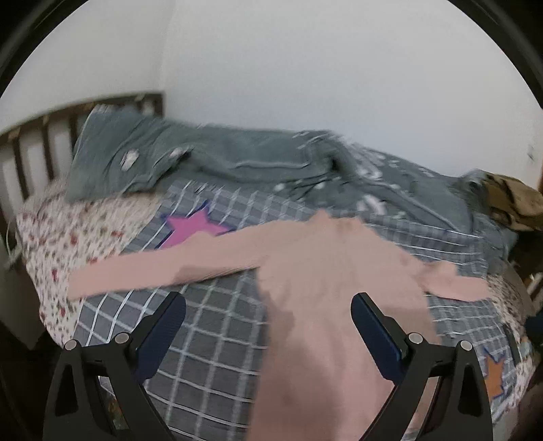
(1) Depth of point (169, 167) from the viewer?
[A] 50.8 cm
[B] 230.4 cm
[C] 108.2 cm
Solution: A
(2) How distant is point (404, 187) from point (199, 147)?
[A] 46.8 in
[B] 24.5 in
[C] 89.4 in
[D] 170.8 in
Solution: B
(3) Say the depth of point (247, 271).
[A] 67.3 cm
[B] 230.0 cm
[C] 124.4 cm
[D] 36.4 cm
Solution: D
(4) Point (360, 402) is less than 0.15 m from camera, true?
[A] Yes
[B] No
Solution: B
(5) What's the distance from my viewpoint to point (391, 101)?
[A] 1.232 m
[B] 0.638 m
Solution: B
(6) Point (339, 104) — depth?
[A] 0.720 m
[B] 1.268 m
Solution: A
